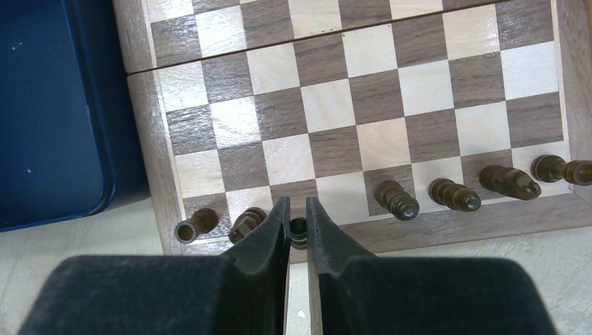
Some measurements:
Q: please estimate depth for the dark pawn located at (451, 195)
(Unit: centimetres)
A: 16.3cm, roughly.
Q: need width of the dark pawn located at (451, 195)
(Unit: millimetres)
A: I'd say 14mm.
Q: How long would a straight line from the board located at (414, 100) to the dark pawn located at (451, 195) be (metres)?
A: About 0.063m apart.
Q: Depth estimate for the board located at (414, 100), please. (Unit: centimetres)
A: Close to 18.7cm.
